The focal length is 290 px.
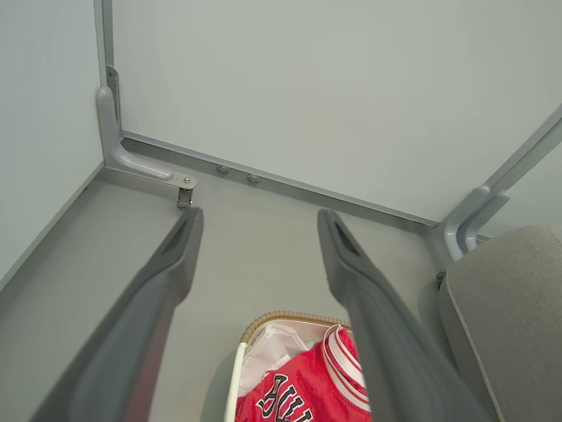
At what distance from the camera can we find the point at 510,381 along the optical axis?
0.478 metres

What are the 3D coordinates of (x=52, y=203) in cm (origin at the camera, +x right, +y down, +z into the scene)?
(-42.0, -1.6, 47.9)

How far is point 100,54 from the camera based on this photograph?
524 mm

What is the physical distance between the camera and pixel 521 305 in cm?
50.7

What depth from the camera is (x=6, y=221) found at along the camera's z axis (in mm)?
370

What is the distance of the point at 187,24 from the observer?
0.592 m

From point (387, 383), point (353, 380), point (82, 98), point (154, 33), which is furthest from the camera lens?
point (154, 33)

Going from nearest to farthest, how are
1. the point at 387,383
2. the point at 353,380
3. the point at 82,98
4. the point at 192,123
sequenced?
the point at 387,383
the point at 353,380
the point at 82,98
the point at 192,123

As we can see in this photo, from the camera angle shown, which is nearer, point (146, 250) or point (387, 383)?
point (387, 383)

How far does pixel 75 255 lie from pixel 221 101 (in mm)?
485

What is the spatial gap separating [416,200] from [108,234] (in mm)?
831

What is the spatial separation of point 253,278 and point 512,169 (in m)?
0.730

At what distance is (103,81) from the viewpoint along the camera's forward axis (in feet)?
1.838

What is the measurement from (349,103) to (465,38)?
245 millimetres

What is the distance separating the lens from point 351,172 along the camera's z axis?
817mm

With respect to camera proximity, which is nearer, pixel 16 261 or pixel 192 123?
pixel 16 261

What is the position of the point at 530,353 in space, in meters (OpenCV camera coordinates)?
(0.402, 0.230, 0.466)

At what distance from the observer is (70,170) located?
51.8cm

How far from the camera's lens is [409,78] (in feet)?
2.130

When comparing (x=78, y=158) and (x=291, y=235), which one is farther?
(x=291, y=235)

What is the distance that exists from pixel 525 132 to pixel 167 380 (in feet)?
3.105

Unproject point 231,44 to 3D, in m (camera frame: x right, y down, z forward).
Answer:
(-0.107, -0.360, 0.616)

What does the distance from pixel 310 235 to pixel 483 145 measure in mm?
483
